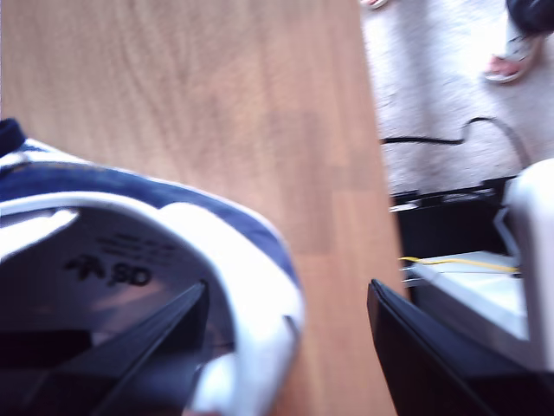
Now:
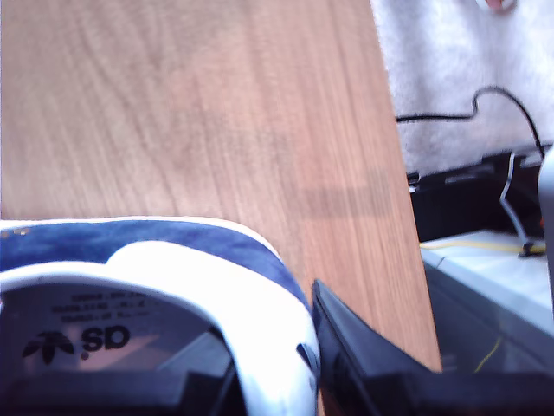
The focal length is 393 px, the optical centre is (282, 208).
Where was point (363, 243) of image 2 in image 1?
[347, 243]
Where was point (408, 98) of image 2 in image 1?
[411, 121]
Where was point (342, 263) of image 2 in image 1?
[327, 259]
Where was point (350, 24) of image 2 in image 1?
[347, 58]
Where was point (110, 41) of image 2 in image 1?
[146, 57]
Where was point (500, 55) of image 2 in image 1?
[503, 86]
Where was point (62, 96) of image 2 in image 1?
[102, 100]
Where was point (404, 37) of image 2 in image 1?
[412, 63]
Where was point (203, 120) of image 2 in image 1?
[219, 128]
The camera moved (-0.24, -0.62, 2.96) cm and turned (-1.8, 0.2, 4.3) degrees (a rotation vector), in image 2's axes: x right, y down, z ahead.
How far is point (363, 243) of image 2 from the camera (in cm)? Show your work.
Same point in image 1: (347, 243)
Lens distortion: small
Corrected for the turn = (347, 243) rotated by (1.8, -0.2, -4.3) degrees = (347, 226)
Shift in y = 226 - 243 = -17 px
Pixels from centre = 226 - 208 = 18 px
Depth = (focal length * move down - pixels from centre * move ahead) / shift = (393 * (-0.62) - 18 * 2.96) / (-17) = (-243.66 - 53.28) / (-17) = -296.94 / (-17) = 17.5 cm
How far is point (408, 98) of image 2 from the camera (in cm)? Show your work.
Same point in image 1: (411, 121)
Lens distortion: small
Corrected for the turn = (411, 121) rotated by (1.8, -0.2, -4.3) degrees = (403, 99)
Shift in x = 403 - 408 = -5 px, too small to triangulate
Estimated depth: about 101.8 cm
